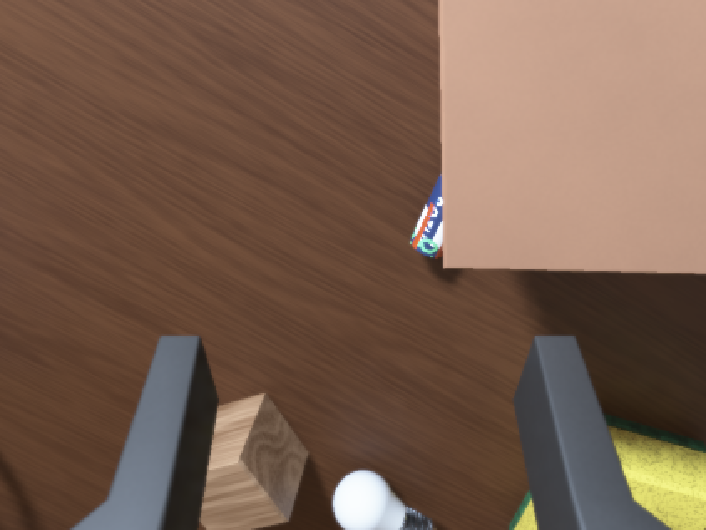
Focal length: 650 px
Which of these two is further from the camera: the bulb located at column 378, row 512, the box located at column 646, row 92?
My answer is the bulb.

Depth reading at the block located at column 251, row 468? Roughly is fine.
Its depth is about 29 cm.

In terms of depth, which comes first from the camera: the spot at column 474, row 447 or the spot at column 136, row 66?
The spot at column 136, row 66.

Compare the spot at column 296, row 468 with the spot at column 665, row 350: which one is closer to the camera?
That would be the spot at column 665, row 350.

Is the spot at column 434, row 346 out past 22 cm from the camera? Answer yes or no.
Yes

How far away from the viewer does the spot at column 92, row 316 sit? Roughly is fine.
It's 31 cm away.

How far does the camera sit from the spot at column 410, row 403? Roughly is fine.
Estimated at 31 cm.

